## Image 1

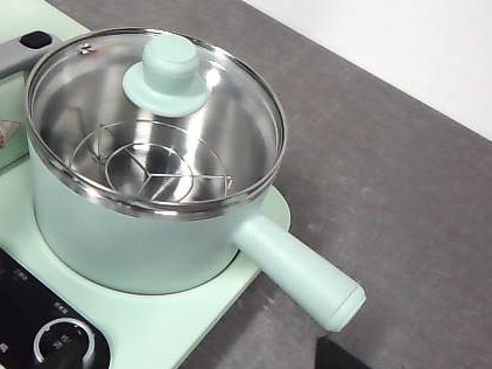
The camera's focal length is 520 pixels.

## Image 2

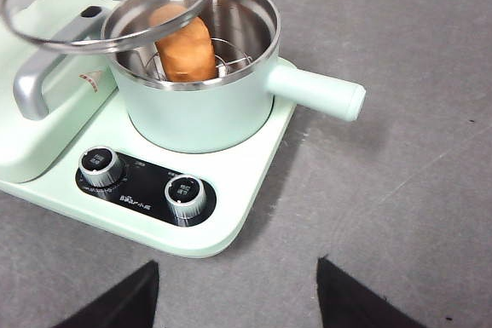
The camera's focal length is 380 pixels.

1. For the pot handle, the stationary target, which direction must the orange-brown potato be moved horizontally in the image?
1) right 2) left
1) right
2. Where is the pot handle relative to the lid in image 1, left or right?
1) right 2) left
1) right
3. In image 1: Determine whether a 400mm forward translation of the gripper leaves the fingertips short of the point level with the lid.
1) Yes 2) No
2) No
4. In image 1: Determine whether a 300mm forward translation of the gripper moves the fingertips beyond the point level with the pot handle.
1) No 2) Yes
2) Yes
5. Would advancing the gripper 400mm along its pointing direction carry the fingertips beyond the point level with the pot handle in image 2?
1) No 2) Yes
2) Yes
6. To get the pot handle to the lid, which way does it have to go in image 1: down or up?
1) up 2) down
1) up
